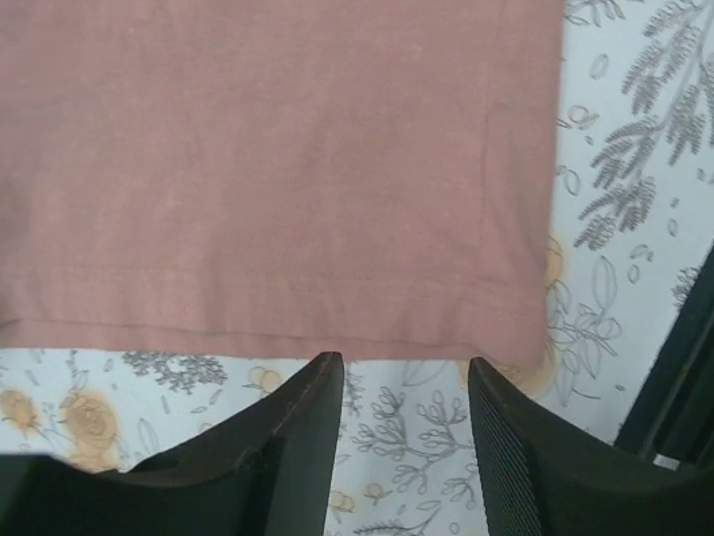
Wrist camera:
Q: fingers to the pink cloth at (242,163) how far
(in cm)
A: Around 11.1cm
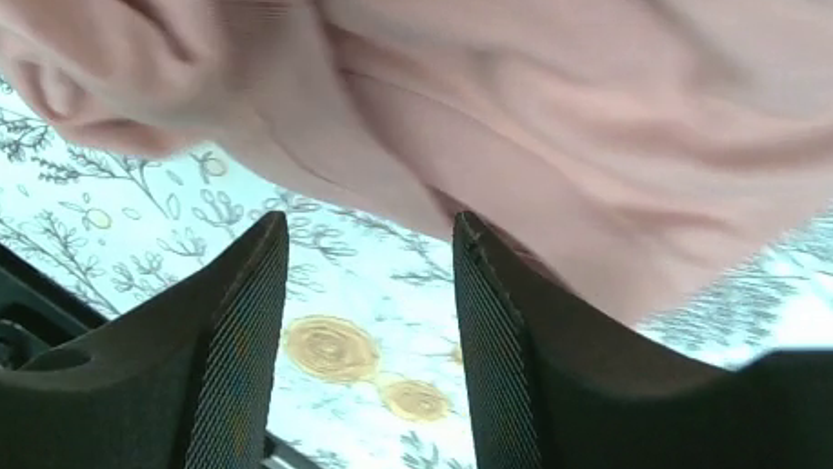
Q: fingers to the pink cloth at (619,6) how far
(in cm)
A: Around 8.6cm
